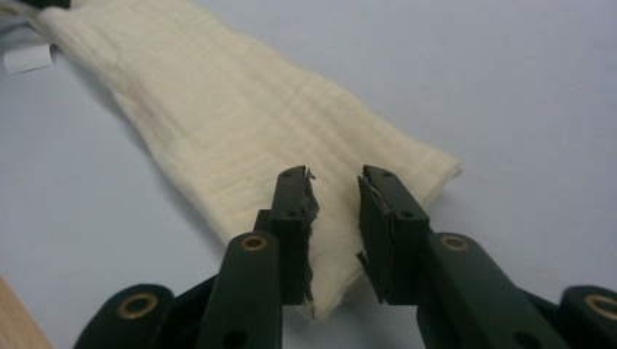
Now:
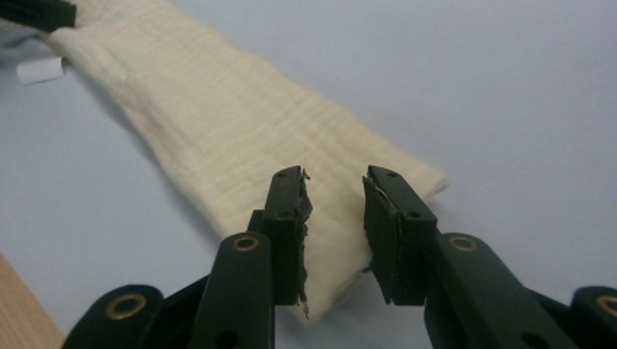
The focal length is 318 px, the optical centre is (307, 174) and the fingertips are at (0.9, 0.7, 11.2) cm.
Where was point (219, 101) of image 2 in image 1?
[214, 84]
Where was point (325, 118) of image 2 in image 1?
[325, 105]
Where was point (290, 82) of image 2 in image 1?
[290, 63]
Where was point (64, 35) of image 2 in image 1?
[53, 16]
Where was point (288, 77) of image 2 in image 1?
[288, 59]
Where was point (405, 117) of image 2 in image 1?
[412, 100]
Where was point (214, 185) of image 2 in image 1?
[211, 179]
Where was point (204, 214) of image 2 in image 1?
[199, 209]
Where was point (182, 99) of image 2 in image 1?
[177, 85]
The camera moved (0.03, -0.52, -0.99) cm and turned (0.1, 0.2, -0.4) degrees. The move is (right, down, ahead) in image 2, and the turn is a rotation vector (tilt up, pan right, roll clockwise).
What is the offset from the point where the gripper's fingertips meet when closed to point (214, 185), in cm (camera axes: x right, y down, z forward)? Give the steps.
In image 1: (211, 179)
Lens distortion: small
With the camera's turn undone = (211, 179) rotated by (-0.1, -0.2, 0.4) degrees = (210, 179)
Disparity in y = 179 - 185 = -6 px, too small to triangulate
Estimated depth ≈ 12.4 cm
Right of the camera = (x - centre x) × depth / focal length = (214 - 307) × 12.4 / 318 = -3.6 cm
Down from the camera = (y - centre y) × depth / focal length = (185 - 174) × 12.4 / 318 = 0.4 cm
Offset = (right, down, depth) - fingertips = (-3.6, 0.4, 12.4) - (0.9, 0.7, 11.2) = (-4.5, -0.3, 1.2) cm
Would the fingertips close on that exact spot? maybe
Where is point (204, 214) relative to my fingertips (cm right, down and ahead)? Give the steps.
In image 1: (199, 209)
Lens distortion: small
With the camera's turn undone = (199, 209) rotated by (-0.1, -0.2, 0.4) degrees = (197, 209)
Disparity in x = 197 - 204 = -7 px, too small to triangulate
Estimated depth ≈ 11.8 cm
Right of the camera = (x - centre x) × depth / focal length = (204 - 307) × 11.8 / 318 = -3.8 cm
Down from the camera = (y - centre y) × depth / focal length = (214 - 174) × 11.8 / 318 = 1.5 cm
Offset = (right, down, depth) - fingertips = (-3.8, 1.5, 11.8) - (0.9, 0.7, 11.2) = (-4.7, 0.8, 0.6) cm
Would the fingertips close on that exact spot? maybe
